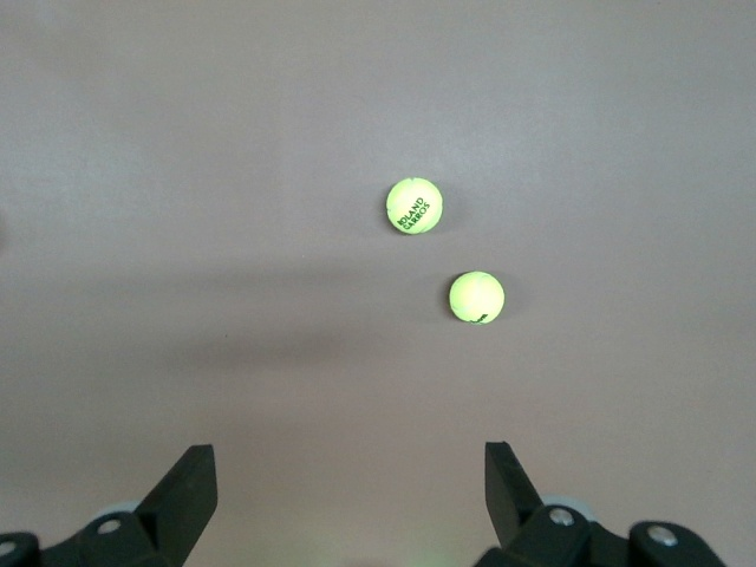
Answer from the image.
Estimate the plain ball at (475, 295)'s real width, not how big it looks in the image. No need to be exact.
3 inches
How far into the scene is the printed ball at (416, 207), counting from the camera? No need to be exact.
21 inches
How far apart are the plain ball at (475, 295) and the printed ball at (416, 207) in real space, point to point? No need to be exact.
5 inches
